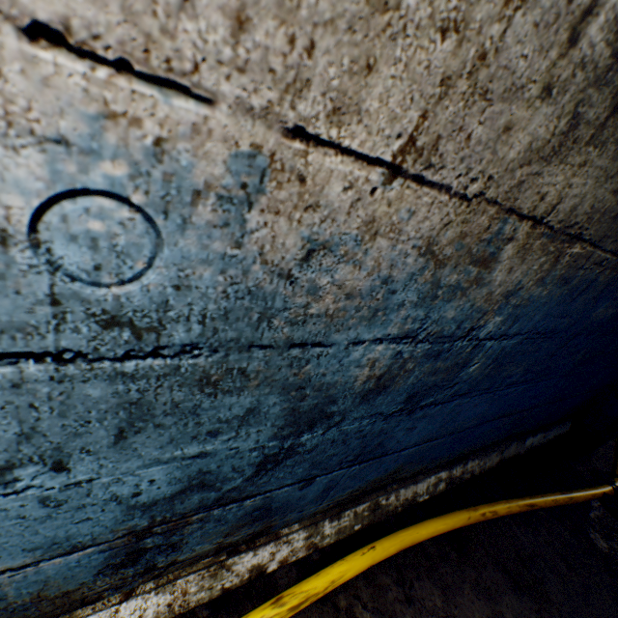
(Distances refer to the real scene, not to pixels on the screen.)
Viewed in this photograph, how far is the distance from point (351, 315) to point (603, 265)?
0.92 metres

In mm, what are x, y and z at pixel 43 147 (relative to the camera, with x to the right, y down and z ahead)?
(-229, -140, 267)

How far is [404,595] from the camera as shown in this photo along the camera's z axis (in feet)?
4.71

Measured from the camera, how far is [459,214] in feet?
1.77

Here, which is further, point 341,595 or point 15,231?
point 341,595

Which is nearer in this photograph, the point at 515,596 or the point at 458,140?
the point at 458,140

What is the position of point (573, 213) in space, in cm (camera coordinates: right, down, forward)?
(59, -21, 70)

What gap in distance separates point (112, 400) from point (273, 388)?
0.28m

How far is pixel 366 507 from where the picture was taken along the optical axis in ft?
5.21

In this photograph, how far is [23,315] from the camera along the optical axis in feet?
1.14

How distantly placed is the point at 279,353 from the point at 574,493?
9.68 ft

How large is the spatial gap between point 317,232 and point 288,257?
0.05 meters

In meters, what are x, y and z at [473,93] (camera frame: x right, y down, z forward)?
(0.22, -0.28, 0.40)

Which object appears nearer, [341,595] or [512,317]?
[512,317]

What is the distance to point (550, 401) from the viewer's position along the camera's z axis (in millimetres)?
2074

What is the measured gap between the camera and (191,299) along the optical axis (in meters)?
0.42

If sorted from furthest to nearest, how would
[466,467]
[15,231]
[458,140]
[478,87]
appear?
[466,467] > [458,140] > [478,87] > [15,231]

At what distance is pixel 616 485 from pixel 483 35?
12.0ft

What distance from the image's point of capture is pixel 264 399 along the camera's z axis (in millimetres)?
649

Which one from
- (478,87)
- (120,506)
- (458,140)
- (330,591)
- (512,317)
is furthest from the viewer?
(330,591)

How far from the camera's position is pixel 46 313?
36 cm

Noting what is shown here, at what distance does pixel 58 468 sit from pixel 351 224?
0.63 meters

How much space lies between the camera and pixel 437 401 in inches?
44.0
